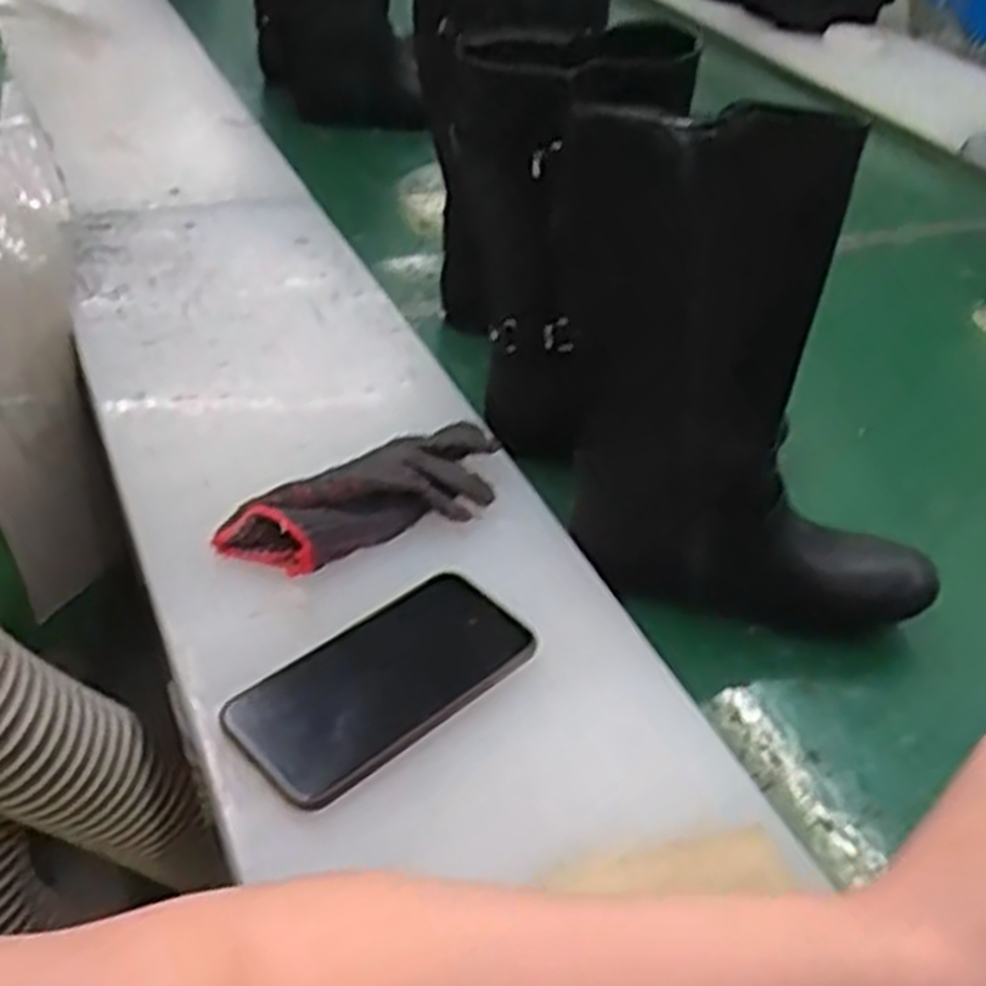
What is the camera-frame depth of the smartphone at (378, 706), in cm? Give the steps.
Edge pixels: (259, 771), (496, 603)
True size parallel to the image plane: about 14.8 cm
Size in the image = sqrt((496 - 259)^2 + (771 - 603)^2) = 291 px
Focal length: about 1060 px
Depth = focal length * true size / size in the image = 1060 * 14.8 / 291 = 53.9 cm
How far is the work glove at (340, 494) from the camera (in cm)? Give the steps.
Edge pixels: (212, 547), (498, 449)
True size parallel to the image plane: about 18.3 cm
Size in the image = sqrt((498 - 212)^2 + (547 - 449)^2) = 302 px
Depth = focal length * true size / size in the image = 1060 * 18.3 / 302 = 64.2 cm
